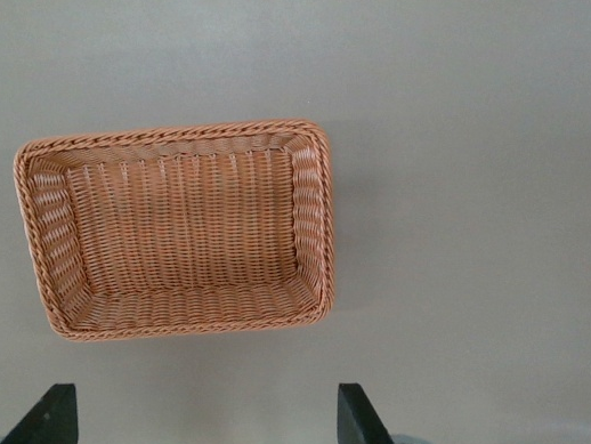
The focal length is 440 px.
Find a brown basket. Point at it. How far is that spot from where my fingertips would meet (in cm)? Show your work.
Where the fingertips would meet: at (208, 393), depth ~ 16.4 cm
Brown basket: at (191, 229), depth ~ 55.4 cm
Ahead = object depth - fingertip depth = 55.4 - 16.4 = 39.0 cm
Right of the fingertips ~ -4.6 cm
Down from the fingertips ~ -5.8 cm
Distance = sqrt(ahead**2 + right**2 + down**2) = sqrt(39.0**2 + (-4.6)**2 + (-5.8)**2) = 39.7 cm
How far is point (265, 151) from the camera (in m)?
0.527
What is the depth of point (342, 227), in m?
0.557
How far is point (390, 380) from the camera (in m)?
0.618
